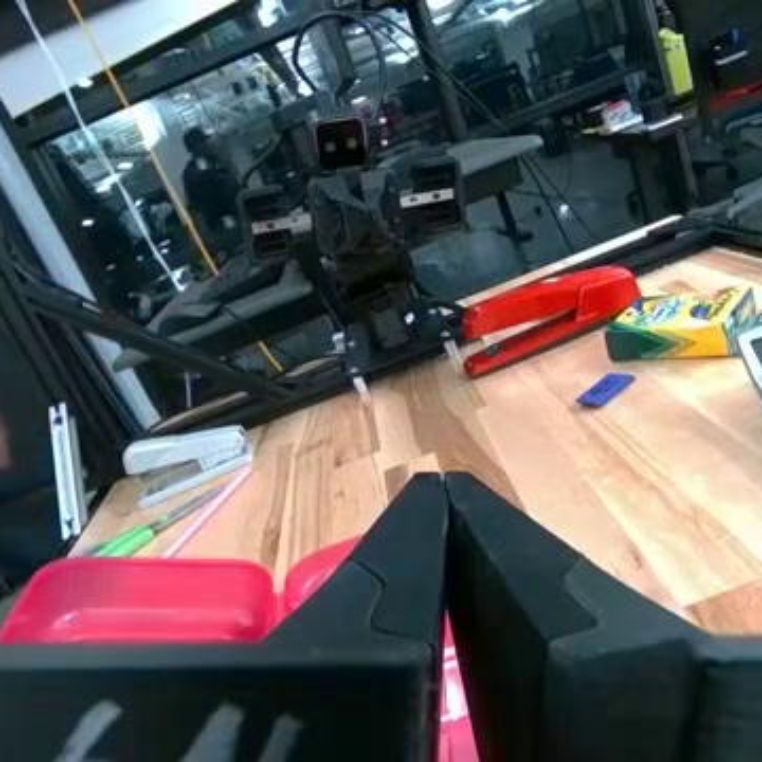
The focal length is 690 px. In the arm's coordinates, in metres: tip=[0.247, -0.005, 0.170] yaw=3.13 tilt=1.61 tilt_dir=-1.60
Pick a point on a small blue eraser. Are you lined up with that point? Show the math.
Small blue eraser: at (612, 384)
Spot straight below the gripper: below the picture
Error right in the picture ≈ 0.114 m
Error up in the picture ≈ 0.401 m
Picture right, in the arm's axes = (cos(yaw), sin(yaw)) = (cos(3.13), sin(3.13)) = (-1.000, 0.012)
Picture up, in the arm's axes = (-sin(yaw), cos(yaw)) = (-0.012, -1.000)
Move = error right · picture right + error up · picture up = 0.114 · (-1.000, 0.012) + 0.401 · (-0.012, -1.000) = (-0.119, -0.400) m
Goal = tip + move = (0.247, -0.005) + (-0.119, -0.400) = (0.128, -0.405) m
Length of the move = √((-0.119)² + (-0.400)²) = 0.417 m
Lined up (within 0.02 m)? 0.417 ≥ 0.02, so no
